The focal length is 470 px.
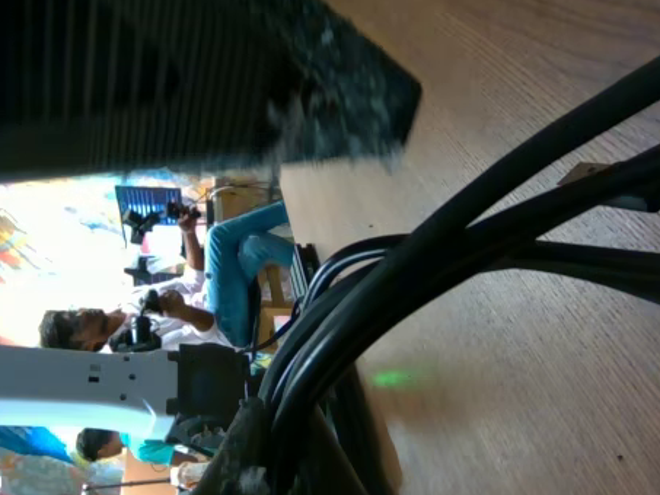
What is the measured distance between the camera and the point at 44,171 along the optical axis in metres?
0.08

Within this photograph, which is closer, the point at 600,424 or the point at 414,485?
the point at 600,424

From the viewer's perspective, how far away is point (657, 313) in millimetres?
164

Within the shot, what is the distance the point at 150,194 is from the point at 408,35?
2.55m

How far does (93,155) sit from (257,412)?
51 mm

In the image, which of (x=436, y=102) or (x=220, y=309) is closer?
(x=436, y=102)

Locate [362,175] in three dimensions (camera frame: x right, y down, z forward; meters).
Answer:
(0.028, -0.064, 0.427)

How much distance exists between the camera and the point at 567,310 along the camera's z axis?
20.1 cm

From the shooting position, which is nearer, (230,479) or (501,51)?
(230,479)

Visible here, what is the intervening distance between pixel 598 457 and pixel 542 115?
141 mm

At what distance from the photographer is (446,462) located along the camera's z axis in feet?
0.95

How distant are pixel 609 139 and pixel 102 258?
313.5cm

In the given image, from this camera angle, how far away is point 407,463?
34.0 cm

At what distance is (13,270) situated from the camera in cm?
278.7

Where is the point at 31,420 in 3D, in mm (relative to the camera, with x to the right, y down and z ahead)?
(-225, 130, 336)

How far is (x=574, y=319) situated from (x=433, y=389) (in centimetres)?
12.9

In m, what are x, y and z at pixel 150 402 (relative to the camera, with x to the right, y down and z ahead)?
(-0.144, 0.125, 0.368)

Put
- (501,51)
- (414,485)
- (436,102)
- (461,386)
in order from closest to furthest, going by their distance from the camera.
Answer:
(501,51), (461,386), (436,102), (414,485)

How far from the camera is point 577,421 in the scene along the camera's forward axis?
0.20 meters

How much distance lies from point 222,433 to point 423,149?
275 millimetres

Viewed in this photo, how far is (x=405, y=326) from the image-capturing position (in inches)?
13.48

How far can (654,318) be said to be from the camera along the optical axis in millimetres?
165

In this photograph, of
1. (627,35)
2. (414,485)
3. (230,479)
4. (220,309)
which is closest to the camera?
(230,479)
